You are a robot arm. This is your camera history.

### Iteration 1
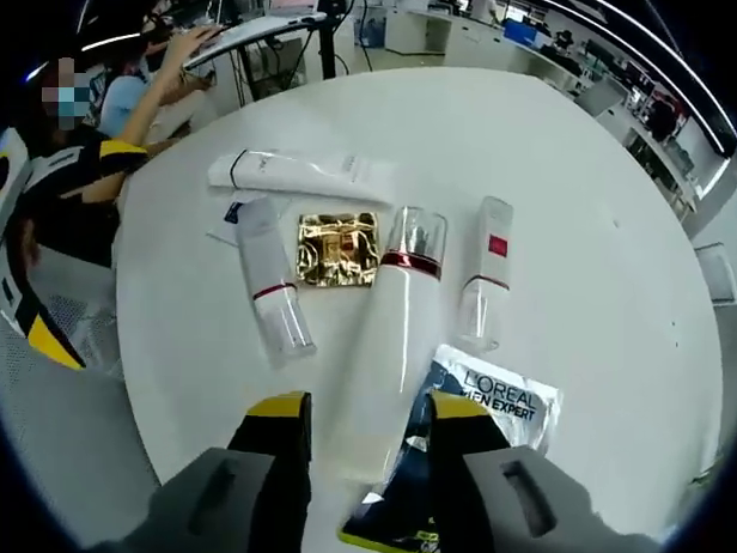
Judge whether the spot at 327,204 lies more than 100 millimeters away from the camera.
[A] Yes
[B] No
[A] Yes

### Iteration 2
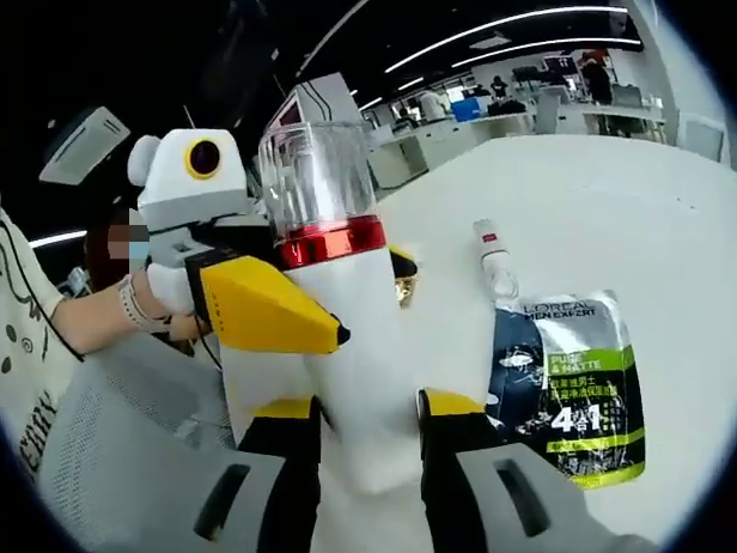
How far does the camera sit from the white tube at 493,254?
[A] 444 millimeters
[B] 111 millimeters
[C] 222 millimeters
[C] 222 millimeters

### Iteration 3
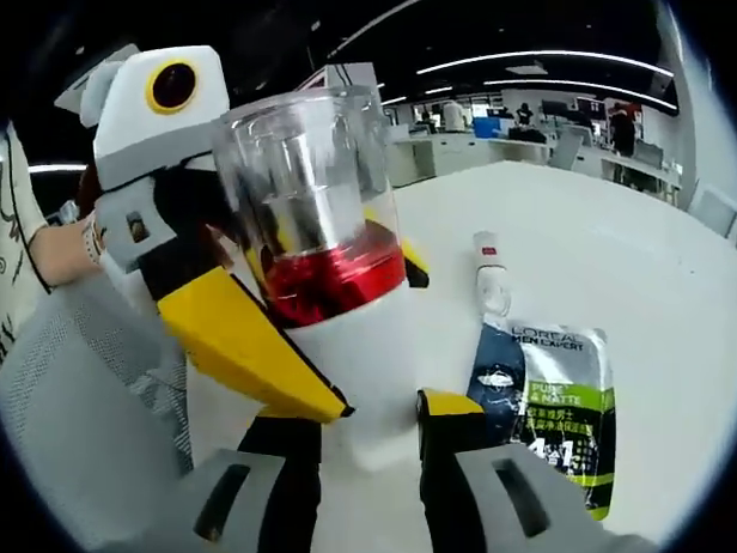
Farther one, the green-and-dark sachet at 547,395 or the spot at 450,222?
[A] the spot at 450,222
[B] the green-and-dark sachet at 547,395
[A] the spot at 450,222

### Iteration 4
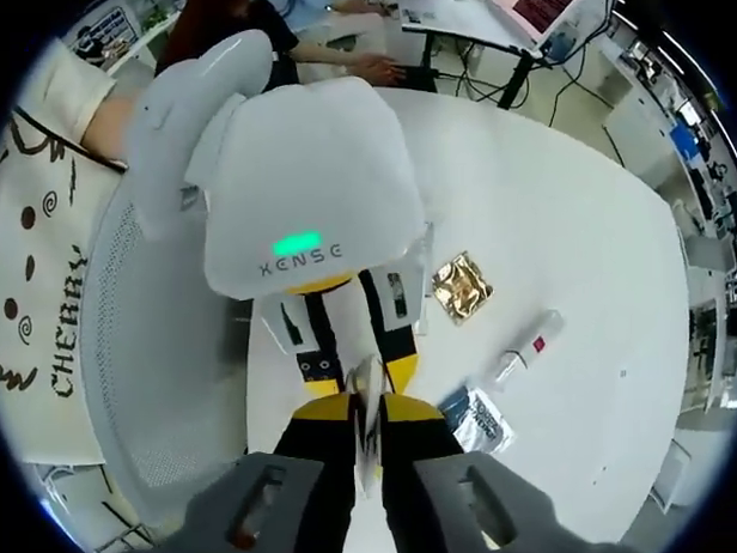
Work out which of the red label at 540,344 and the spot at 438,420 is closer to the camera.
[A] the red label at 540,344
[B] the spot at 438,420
[B] the spot at 438,420

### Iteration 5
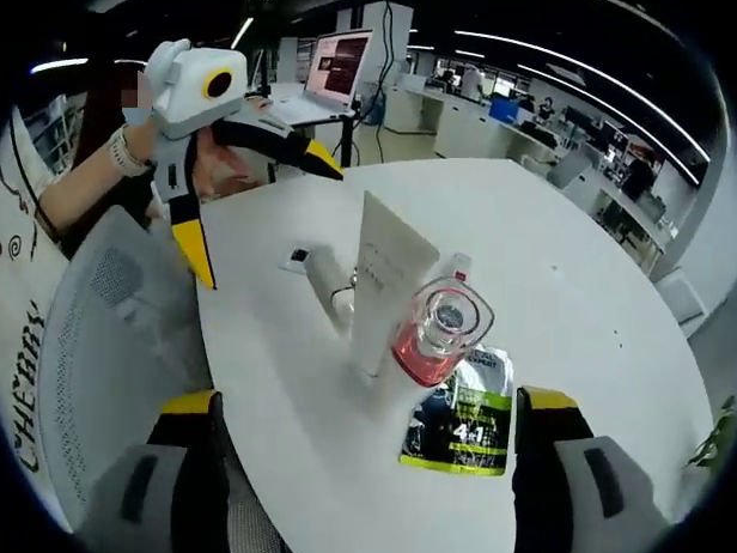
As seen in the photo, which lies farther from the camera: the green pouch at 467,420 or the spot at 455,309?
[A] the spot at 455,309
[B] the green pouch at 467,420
[B] the green pouch at 467,420
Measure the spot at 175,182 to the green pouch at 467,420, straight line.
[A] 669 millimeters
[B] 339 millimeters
[B] 339 millimeters
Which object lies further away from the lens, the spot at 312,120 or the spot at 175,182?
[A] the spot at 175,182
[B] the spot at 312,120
[B] the spot at 312,120
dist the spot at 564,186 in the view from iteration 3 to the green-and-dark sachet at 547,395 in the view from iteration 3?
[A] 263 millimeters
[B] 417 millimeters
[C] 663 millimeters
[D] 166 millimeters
[C] 663 millimeters

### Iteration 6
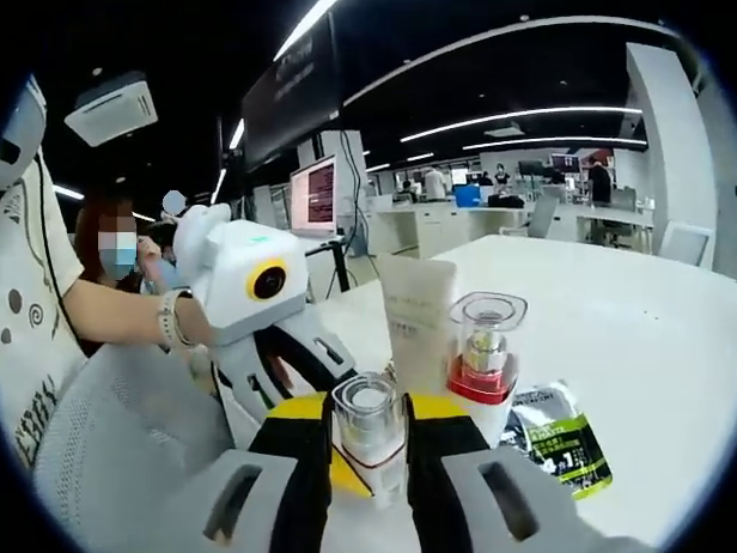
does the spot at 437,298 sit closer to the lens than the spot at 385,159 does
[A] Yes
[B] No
[A] Yes
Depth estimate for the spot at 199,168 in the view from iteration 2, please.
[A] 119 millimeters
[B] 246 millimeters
[A] 119 millimeters
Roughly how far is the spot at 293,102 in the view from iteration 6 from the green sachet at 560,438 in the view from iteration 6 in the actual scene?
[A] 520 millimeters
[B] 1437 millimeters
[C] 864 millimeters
[C] 864 millimeters
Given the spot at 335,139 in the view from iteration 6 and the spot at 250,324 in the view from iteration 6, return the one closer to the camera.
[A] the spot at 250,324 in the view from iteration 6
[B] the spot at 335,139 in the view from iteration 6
[A] the spot at 250,324 in the view from iteration 6
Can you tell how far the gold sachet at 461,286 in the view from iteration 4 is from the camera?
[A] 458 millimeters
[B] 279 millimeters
[B] 279 millimeters
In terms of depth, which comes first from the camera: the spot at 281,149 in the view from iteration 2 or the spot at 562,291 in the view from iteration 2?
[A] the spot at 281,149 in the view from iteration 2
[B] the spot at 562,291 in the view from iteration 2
[A] the spot at 281,149 in the view from iteration 2
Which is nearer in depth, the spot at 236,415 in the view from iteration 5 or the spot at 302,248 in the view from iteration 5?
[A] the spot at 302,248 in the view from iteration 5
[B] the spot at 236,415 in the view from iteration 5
[B] the spot at 236,415 in the view from iteration 5
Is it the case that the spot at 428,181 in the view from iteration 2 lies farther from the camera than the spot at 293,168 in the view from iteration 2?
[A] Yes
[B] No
[A] Yes
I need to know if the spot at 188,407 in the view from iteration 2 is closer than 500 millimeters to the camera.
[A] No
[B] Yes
[B] Yes
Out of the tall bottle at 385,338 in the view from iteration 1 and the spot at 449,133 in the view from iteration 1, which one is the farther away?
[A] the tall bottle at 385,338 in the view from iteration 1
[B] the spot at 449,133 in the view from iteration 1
[B] the spot at 449,133 in the view from iteration 1
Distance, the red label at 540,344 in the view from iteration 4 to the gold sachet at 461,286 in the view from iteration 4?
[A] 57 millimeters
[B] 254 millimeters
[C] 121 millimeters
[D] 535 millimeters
[C] 121 millimeters
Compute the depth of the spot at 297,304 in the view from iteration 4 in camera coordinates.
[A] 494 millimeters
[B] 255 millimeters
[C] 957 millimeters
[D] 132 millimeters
[D] 132 millimeters
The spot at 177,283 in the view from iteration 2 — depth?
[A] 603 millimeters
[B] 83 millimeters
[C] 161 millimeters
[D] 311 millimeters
[B] 83 millimeters
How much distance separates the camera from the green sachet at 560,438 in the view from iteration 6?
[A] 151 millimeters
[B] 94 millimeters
[A] 151 millimeters
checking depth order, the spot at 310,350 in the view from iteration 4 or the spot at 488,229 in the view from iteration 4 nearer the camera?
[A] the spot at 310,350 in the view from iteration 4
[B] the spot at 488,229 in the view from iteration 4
[A] the spot at 310,350 in the view from iteration 4
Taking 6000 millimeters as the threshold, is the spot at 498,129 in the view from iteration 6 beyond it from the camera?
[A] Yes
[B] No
[B] No
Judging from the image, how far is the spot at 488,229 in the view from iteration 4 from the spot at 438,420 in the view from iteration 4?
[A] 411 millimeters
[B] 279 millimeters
[B] 279 millimeters
